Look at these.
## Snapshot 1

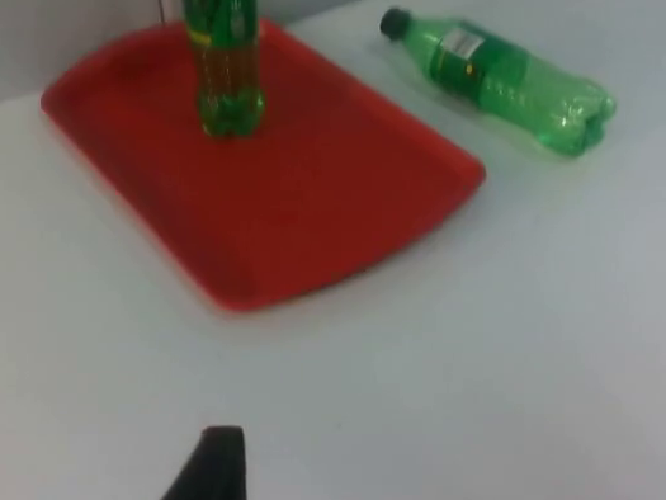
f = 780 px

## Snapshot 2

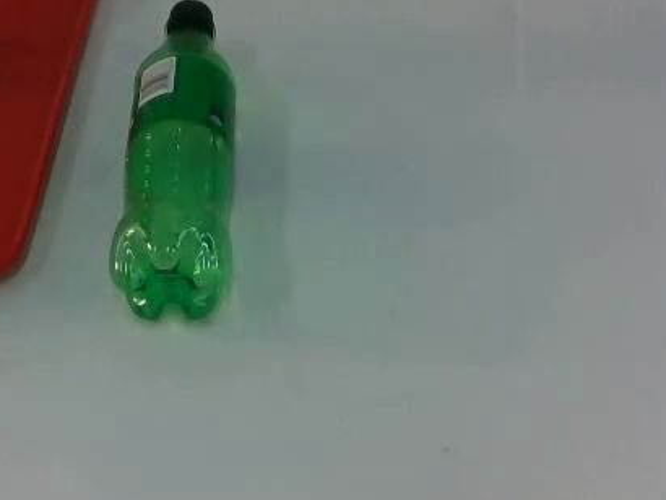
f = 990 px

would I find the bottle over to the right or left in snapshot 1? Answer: Right.
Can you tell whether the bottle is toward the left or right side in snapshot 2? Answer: Left.
